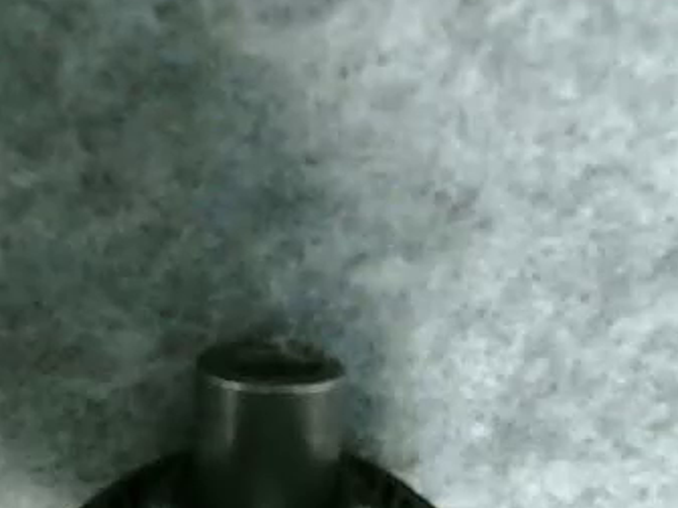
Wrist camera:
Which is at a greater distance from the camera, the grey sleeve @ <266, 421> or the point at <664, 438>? the point at <664, 438>
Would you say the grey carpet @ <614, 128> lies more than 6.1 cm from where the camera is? yes
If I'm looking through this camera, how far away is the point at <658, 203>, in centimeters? 11.1 cm
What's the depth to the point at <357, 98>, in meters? 0.107 m
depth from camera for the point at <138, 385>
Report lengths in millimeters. 112 mm
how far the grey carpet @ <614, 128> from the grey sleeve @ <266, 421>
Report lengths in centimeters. 5.3 cm
